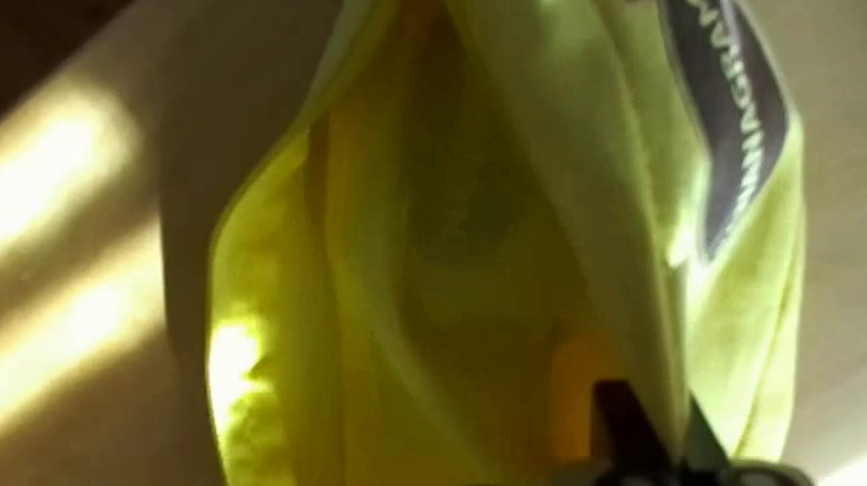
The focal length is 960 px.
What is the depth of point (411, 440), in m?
0.187
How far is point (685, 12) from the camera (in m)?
0.140
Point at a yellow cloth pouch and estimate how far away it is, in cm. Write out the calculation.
Position in the image: (512, 232)
Endpoints: (212, 261), (786, 96)
Apparent size = sqrt((786 - 212)^2 + (261 - 96)^2) = 597 px
Actual size: about 10.9 cm
Depth = focal length * actual size / apparent size = 960 * 10.9 / 597 = 17.5 cm
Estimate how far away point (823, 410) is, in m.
0.204
